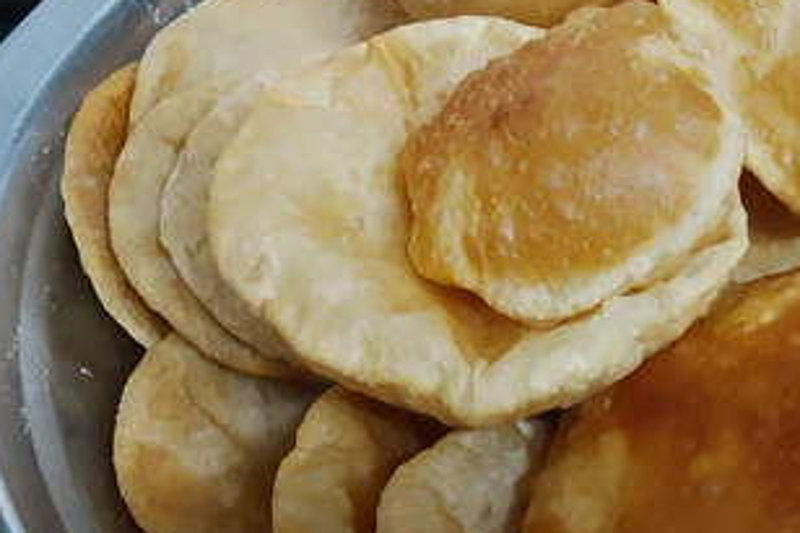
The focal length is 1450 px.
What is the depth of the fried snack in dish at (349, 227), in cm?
31.9
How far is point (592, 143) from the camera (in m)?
0.312
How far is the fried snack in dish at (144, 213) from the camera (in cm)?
36.3
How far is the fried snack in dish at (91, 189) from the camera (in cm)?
38.3
